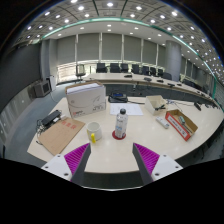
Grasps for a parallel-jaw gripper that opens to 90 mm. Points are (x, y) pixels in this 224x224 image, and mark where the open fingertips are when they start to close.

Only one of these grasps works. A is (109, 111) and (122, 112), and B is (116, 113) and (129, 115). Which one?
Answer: B

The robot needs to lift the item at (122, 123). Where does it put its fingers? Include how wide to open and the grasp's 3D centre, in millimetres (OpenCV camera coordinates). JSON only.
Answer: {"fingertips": [[115, 114], [130, 114]], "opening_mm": 82, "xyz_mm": [55, 16, 454]}

